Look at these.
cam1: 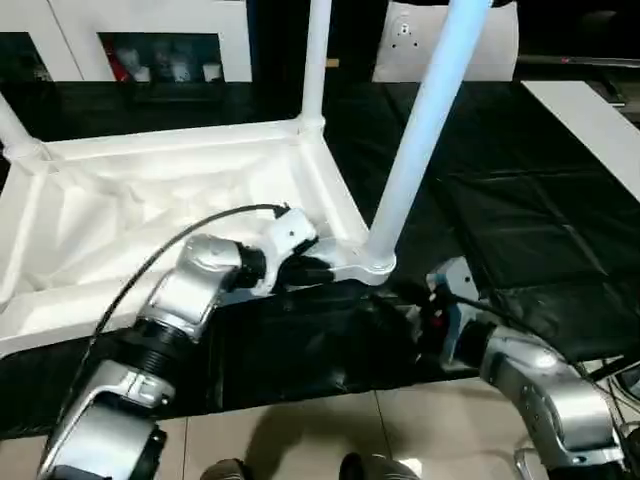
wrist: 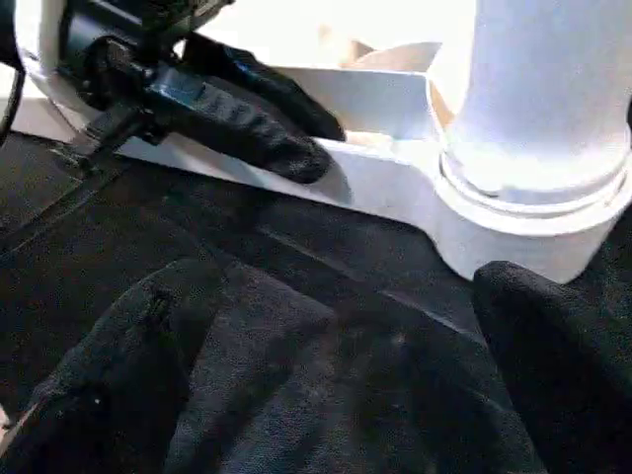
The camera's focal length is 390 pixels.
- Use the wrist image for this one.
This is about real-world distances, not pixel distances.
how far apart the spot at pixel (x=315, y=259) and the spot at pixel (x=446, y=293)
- Roughly 6.9 centimetres
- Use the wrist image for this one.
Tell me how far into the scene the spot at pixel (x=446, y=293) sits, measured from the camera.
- Roughly 18.3 centimetres
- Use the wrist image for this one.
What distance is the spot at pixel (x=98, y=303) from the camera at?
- Roughly 21.7 centimetres
